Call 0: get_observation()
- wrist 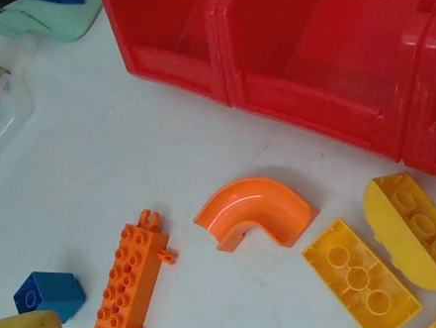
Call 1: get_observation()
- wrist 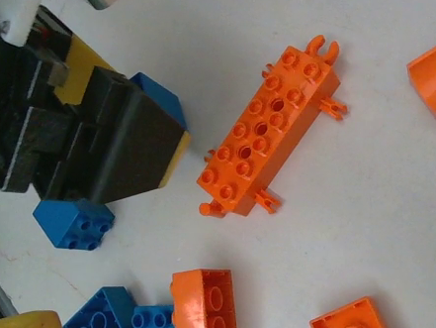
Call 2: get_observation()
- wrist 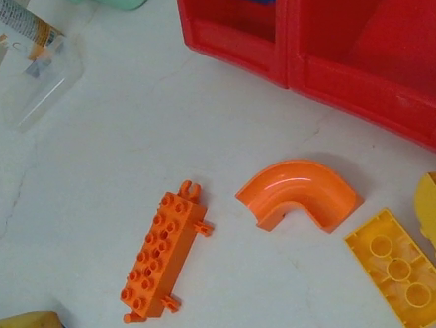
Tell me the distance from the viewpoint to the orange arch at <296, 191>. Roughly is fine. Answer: 26 cm.
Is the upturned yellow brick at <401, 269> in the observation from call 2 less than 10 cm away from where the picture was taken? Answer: No.
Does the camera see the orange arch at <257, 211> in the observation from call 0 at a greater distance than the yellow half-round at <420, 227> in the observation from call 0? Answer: Yes.
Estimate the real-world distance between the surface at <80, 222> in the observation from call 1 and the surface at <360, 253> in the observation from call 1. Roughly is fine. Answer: 18 cm.
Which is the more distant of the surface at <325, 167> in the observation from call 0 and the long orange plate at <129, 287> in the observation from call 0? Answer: The long orange plate at <129, 287> in the observation from call 0.
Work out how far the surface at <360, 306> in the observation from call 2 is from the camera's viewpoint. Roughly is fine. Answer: 22 cm.
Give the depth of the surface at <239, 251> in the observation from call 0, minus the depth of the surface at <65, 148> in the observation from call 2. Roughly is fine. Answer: -19 cm.
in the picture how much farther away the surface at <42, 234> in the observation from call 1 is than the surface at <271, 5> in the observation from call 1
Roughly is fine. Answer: 6 cm.
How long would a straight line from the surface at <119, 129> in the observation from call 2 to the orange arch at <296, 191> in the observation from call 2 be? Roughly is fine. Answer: 22 cm.
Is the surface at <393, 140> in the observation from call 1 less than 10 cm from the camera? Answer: No.
